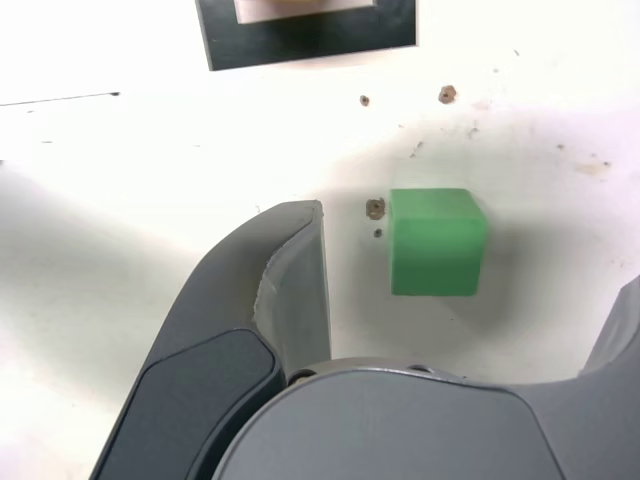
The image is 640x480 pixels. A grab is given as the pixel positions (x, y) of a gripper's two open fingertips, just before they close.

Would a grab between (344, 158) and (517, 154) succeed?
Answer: No

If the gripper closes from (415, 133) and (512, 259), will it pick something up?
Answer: No

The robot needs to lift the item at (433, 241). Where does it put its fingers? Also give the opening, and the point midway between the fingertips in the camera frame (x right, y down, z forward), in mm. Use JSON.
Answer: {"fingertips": [[365, 232], [488, 231]], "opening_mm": 61, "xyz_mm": [56, -4, 199]}

